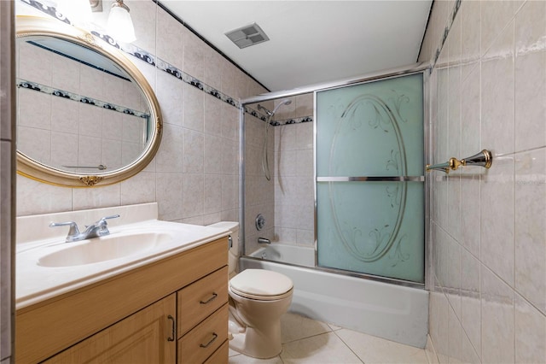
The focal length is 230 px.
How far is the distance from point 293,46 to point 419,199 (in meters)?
1.50

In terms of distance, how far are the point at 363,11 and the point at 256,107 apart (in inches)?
49.7

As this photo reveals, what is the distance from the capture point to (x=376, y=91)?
1.60m

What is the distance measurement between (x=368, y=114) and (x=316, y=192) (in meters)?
0.69

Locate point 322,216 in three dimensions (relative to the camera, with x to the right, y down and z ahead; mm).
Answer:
(395, 273, 1795)

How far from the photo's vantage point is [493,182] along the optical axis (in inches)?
23.6

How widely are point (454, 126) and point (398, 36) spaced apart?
1183 mm

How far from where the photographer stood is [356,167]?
5.45 feet

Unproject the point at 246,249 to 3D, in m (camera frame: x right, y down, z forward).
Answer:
(-0.26, 0.67, 2.24)

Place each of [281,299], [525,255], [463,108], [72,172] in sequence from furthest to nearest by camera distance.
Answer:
[281,299] → [72,172] → [463,108] → [525,255]

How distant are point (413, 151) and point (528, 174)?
1.14m

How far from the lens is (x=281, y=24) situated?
1.61m

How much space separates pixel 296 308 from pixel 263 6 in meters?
2.18

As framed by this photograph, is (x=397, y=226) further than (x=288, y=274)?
No

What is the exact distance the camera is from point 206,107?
5.81 feet

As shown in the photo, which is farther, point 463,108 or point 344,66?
point 344,66

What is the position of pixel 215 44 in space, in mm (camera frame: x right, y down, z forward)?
(-469, -1123, 1849)

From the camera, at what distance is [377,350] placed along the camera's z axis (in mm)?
1439

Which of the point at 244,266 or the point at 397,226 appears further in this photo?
the point at 244,266

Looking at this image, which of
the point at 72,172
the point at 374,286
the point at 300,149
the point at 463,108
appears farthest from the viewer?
the point at 300,149

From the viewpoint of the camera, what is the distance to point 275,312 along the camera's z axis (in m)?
1.35

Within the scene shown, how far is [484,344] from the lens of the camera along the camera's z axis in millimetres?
633

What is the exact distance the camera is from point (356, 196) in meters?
1.67
